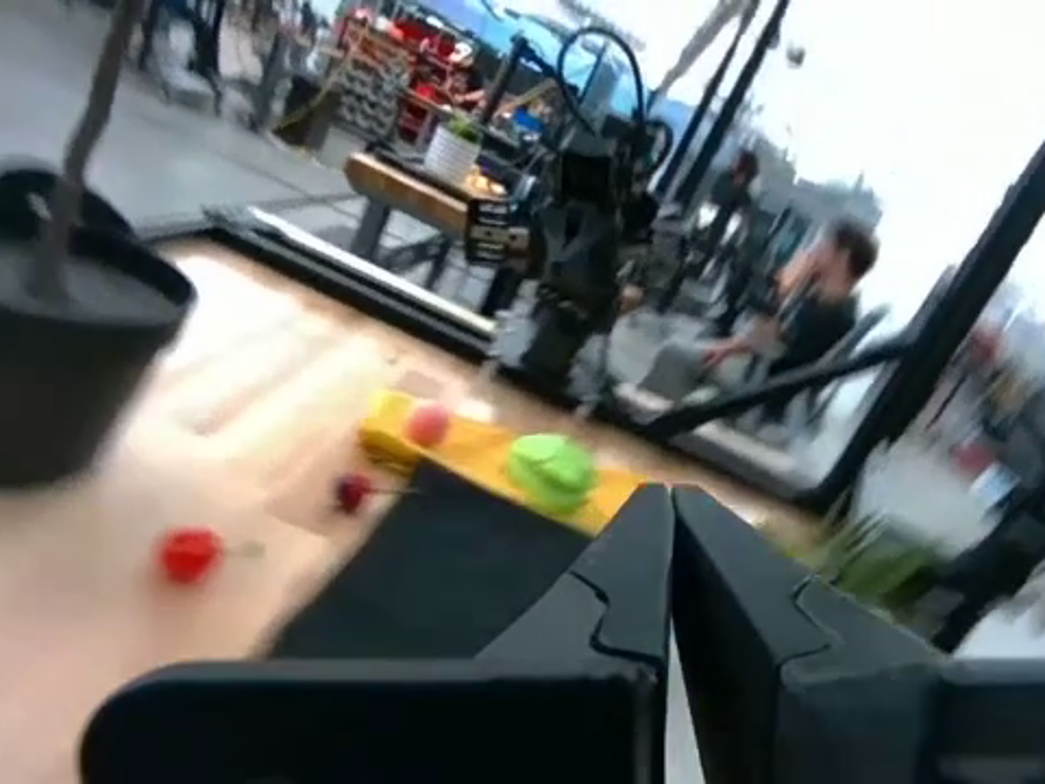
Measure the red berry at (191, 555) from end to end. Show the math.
Physical size ~ 2.4 cm
Edges: (191, 528), (191, 582)
Apparent size = 582 - 528 = 54 px
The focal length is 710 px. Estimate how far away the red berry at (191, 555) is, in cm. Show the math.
Distance = focal length * physical size / apparent size = 710 * 2.4 / 54 = 31.6 cm
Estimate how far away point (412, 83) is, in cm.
408.2
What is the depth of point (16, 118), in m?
3.00
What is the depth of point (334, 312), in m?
0.69
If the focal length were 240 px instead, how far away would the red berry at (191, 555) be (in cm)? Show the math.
Distance = focal length * physical size / apparent size = 240 * 2.4 / 54 = 10.7 cm
